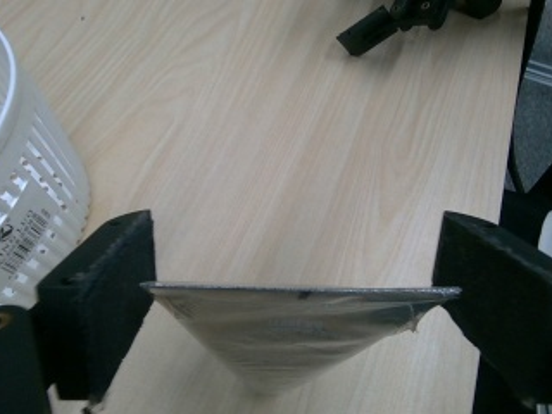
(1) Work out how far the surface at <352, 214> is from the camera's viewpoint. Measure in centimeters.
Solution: 24.1 cm
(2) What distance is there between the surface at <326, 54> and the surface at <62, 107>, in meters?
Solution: 0.206 m
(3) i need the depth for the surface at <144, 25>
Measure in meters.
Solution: 0.307 m
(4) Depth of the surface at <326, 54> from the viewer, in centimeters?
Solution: 30.4 cm
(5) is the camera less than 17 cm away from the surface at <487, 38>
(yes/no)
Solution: no
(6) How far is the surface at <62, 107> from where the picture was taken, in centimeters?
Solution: 26.5 cm
